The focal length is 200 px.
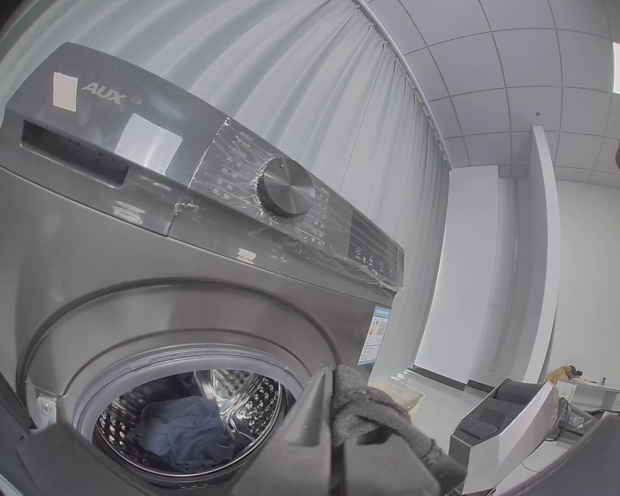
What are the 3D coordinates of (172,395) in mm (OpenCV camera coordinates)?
(-349, 348, 357)

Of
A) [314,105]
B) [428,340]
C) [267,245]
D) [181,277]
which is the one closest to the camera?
[181,277]

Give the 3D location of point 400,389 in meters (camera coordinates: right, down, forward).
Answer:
(0.442, 0.708, 0.781)

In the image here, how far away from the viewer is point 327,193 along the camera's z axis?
244mm

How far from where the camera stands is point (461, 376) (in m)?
1.532

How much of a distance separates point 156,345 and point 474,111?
9.422ft

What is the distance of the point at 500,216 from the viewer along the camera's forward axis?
187.9 centimetres

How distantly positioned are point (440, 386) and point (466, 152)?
2999mm

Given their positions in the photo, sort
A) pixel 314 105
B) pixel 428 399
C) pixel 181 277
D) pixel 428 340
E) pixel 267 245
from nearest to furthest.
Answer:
pixel 181 277, pixel 267 245, pixel 314 105, pixel 428 399, pixel 428 340

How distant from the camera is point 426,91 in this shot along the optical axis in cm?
162.7

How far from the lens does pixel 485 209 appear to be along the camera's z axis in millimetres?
1946

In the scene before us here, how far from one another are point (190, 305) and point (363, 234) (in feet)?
0.773

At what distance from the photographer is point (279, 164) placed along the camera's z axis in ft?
0.604

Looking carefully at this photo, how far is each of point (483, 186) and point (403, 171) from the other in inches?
68.79

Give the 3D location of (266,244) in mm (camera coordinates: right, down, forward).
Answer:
(-41, -3, 191)

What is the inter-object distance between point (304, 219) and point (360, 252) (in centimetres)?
10.6

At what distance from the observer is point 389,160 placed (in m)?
1.254

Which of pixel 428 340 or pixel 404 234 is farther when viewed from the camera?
pixel 428 340

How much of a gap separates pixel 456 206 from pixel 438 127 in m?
1.059

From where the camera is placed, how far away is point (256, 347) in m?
0.203

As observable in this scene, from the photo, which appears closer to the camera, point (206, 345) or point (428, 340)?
point (206, 345)

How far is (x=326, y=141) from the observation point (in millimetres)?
891

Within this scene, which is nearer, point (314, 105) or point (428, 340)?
point (314, 105)
